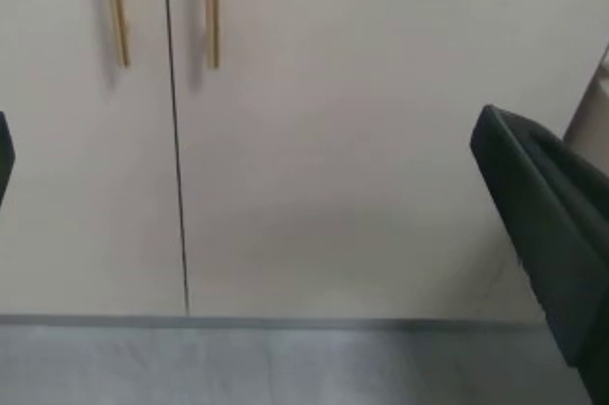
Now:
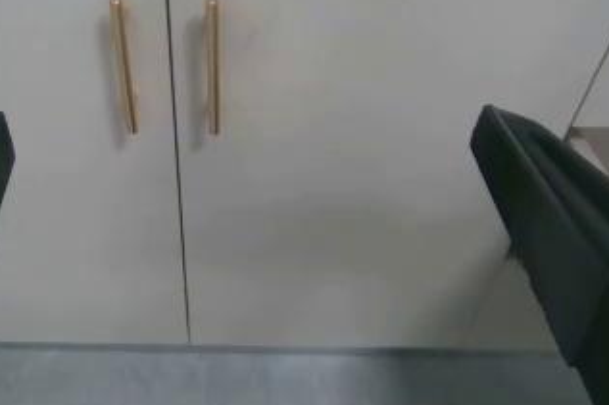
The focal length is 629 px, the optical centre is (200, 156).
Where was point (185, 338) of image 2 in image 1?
[183, 310]
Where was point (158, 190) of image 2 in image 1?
[153, 138]
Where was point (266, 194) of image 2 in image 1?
[269, 143]
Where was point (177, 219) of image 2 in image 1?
[174, 172]
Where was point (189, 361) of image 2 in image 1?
[187, 338]
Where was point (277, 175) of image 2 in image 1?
[282, 120]
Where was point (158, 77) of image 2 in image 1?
[152, 3]
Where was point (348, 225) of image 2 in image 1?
[358, 179]
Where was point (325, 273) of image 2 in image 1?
[333, 235]
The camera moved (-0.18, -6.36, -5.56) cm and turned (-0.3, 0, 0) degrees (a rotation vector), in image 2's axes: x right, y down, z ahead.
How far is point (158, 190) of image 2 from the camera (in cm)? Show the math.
Match in image 1: (153, 138)
Lens distortion: small
Without the rotation = (153, 138) rotated by (0.3, 0, 0) degrees = (153, 135)
Parallax in y = 135 - 190 = -55 px
Pixels from centre = 135 - 156 = -21 px
Depth = (focal length · move down - pixels from centre · move ahead) / parallax = (629 · (-6.36) - (-21) · (-5.56)) / (-55) = (-4000.44 - 116.76) / (-55) = -4117.2 / (-55) = 74.9 cm
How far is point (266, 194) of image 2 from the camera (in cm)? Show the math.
Match in image 1: (269, 143)
Lens distortion: small
Without the rotation = (269, 143) rotated by (0.3, 0, 0) degrees = (269, 140)
Parallax in y = 140 - 194 = -54 px
Pixels from centre = 140 - 156 = -16 px
Depth = (focal length · move down - pixels from centre · move ahead) / parallax = (629 · (-6.36) - (-16) · (-5.56)) / (-54) = (-4000.44 - 88.96) / (-54) = -4089.4 / (-54) = 75.7 cm
